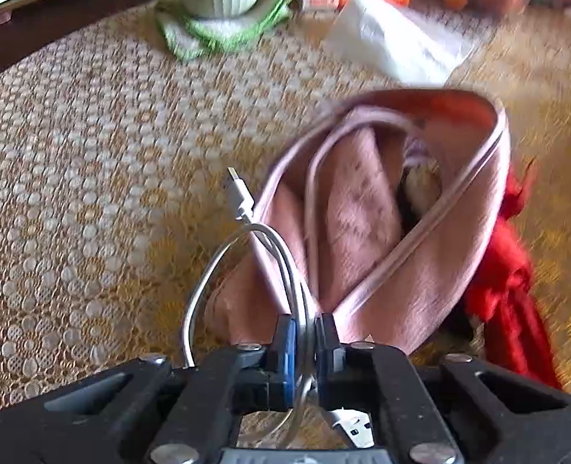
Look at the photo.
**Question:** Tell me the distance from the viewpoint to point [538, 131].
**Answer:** Point [538, 131] is at a depth of 344 mm.

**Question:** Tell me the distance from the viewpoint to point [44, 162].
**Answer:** Point [44, 162] is at a depth of 325 mm.

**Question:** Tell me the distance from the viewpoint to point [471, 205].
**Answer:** Point [471, 205] is at a depth of 224 mm.

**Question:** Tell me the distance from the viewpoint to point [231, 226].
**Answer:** Point [231, 226] is at a depth of 288 mm.

